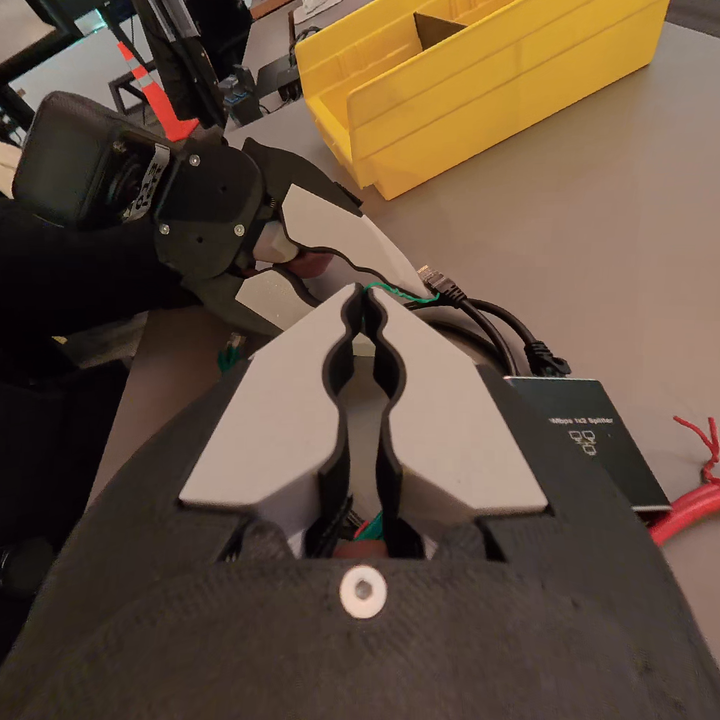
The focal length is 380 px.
Question: Compute the depth of pixel (394, 166) in camera coordinates. A rough figure will do. Say it as you would aloud.
Answer: thirty-two centimetres

Question: From the camera, how far is pixel (280, 177)? A rough figure will do. Say it as you would aloud.
Answer: twenty centimetres

Question: Where along the depth axis is pixel (641, 369), counting from the camera? A rough figure will do. Say it as you would aloud.
Answer: nineteen centimetres

Question: Which has the lower depth value, pixel (80, 66) or pixel (306, 487)?
Answer: pixel (306, 487)

Question: From the camera, how far is pixel (279, 176)? A rough figure will do. Say it as you would aloud.
Answer: twenty centimetres

Question: I want to know how far pixel (333, 210) is from the camera. A rough figure will do. Say it as you would aloud.
Answer: twenty centimetres

